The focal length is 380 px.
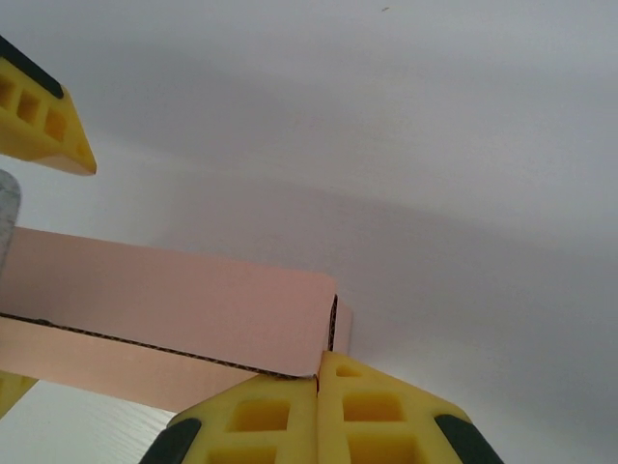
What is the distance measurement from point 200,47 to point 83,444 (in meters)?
0.265

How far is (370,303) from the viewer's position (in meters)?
0.202

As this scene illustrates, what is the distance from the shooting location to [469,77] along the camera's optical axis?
22.7 cm

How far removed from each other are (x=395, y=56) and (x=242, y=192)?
13.1 cm

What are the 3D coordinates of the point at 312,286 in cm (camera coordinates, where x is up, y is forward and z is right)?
(-1.3, 8.7, 0.0)

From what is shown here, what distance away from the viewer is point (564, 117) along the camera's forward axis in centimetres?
21.0

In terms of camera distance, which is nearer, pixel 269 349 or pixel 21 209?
pixel 269 349

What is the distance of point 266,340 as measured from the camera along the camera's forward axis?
0.082 metres

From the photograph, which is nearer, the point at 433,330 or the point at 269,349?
the point at 269,349

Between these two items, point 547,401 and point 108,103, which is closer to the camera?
point 547,401

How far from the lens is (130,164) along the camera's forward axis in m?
0.256

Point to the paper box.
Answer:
(183, 300)

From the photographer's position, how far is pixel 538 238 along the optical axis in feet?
0.640

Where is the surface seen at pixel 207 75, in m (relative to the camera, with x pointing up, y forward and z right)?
(0.109, 0.265, -0.073)

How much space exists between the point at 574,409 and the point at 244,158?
219 millimetres

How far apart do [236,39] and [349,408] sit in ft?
0.881

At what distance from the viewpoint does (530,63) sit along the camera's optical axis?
222 mm

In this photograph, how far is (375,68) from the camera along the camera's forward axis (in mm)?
241
